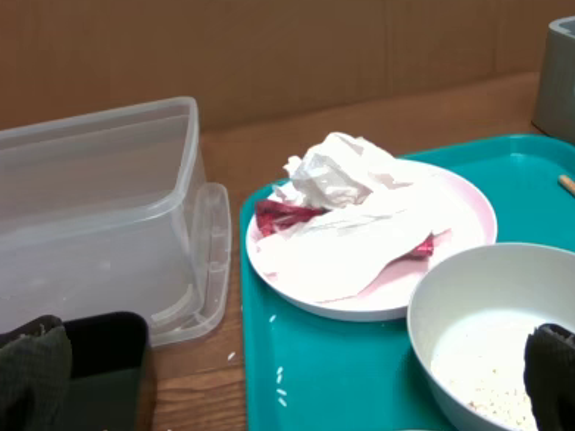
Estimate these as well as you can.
Which way should the white plate located at 458,211 slide to get farther from the centre of the photo, right or left?
Right.
To push the white plate located at 458,211 off the farther of the photo's left and right edges, which side of it do I poke, right or left?
Right.
